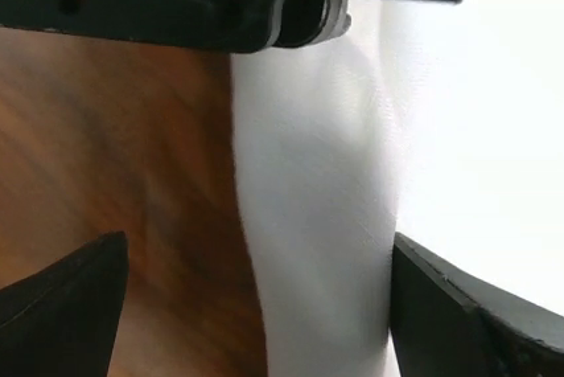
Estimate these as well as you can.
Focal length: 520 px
Along where the gripper points, the separation between its tips and the cloth located at (493, 126) is 0.039 m.
Laterally, the cloth located at (493, 126) lies away from the gripper tips by 0.078 m to the right.
